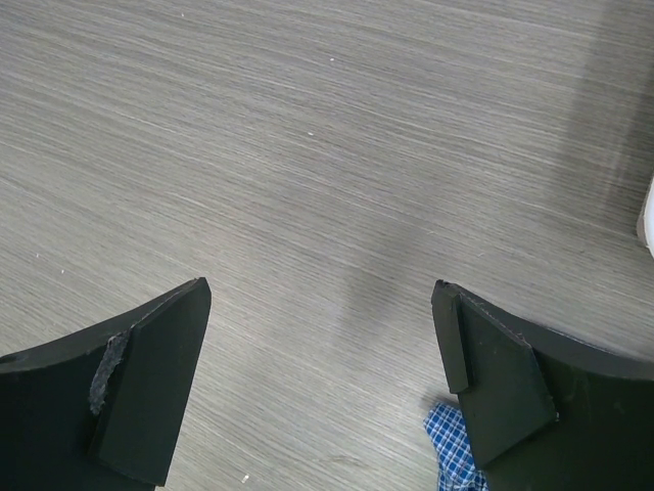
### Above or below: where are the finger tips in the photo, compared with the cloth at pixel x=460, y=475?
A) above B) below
A)

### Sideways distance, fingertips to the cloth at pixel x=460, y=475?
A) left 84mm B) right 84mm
B)

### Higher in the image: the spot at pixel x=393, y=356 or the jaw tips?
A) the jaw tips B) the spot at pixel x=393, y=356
A)

